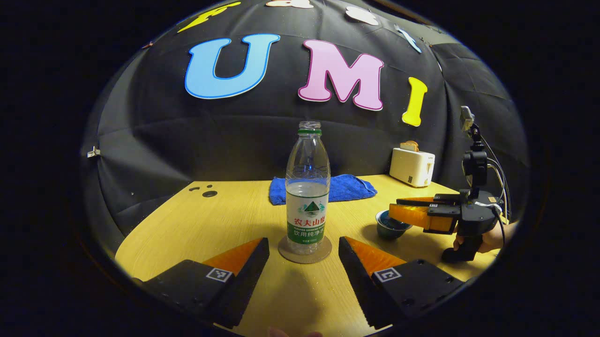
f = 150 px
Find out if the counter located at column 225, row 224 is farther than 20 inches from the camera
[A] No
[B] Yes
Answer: [A] No
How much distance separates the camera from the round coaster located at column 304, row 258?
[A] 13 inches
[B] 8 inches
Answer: [B] 8 inches
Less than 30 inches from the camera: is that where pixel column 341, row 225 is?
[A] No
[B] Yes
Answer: [B] Yes
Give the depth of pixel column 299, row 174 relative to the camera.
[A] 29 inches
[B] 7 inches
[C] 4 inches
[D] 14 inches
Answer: [B] 7 inches
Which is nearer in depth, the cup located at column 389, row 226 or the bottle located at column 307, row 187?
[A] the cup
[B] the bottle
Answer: [B] the bottle
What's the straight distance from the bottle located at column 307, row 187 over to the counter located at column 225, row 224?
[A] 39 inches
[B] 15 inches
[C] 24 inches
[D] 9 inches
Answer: [D] 9 inches
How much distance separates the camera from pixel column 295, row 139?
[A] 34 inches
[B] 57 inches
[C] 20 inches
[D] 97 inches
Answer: [C] 20 inches
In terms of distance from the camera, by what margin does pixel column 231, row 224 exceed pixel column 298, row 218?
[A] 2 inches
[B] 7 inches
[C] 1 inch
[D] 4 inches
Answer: [D] 4 inches
